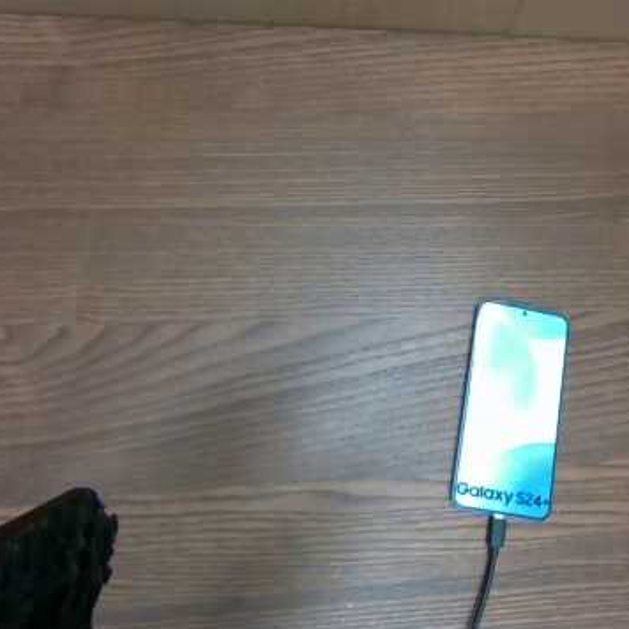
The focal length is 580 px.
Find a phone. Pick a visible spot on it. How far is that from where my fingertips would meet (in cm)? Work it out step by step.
Where the fingertips would meet: at (382, 522), depth ≈ 9.5 cm
Phone: at (518, 352), depth ≈ 44.6 cm
Forward = object depth - fingertip depth = 44.6 - 9.5 = 35.1 cm
Right of the fingertips ≈ 10.2 cm
Down from the fingertips ≈ -0.8 cm
Distance = √(forward² + right² + down²) = √(35.1² + 10.2² + (-0.8)²) = 36.6 cm
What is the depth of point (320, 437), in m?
0.418
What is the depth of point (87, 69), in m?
0.452
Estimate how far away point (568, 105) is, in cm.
50.9
